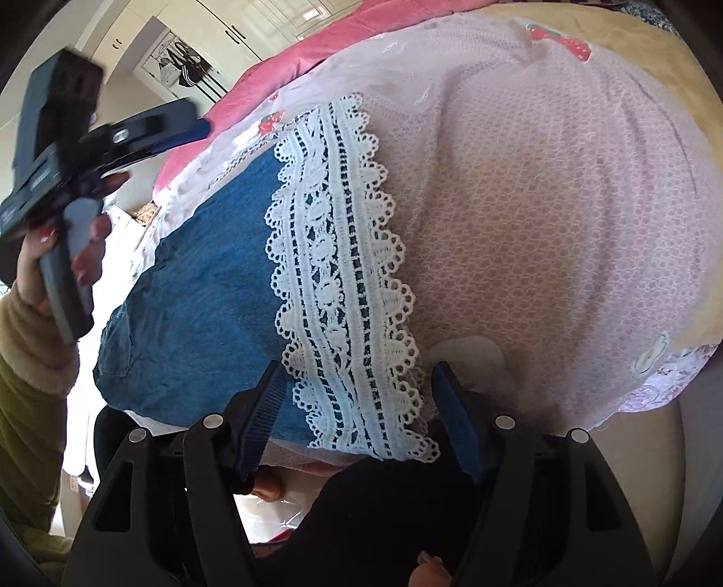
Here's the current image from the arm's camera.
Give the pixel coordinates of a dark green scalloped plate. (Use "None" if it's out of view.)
None
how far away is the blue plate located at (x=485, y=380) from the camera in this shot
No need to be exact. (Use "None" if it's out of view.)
None
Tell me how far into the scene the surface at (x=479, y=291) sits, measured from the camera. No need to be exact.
Depth: 0.10 m.
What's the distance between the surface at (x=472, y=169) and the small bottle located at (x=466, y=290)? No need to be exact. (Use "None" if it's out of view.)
None
